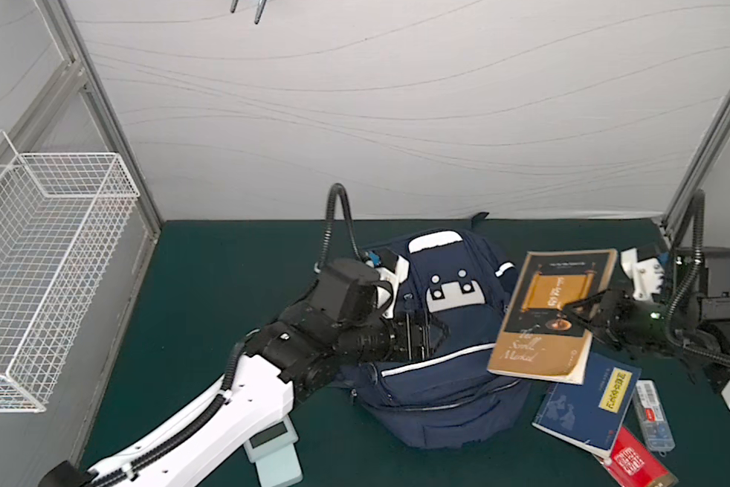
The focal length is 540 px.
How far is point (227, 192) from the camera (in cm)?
120.9
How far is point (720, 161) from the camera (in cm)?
112.1
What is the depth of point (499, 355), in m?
0.807
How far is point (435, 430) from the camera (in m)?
0.874
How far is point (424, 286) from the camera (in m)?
1.060
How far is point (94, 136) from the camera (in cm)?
103.7
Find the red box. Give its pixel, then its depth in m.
(640, 473), 0.872 m
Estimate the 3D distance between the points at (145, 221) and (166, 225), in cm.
4.6
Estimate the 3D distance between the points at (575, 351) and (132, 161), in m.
0.936
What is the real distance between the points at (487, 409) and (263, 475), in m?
0.372
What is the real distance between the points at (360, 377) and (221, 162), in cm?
54.8
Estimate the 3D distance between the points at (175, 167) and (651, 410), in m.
1.037
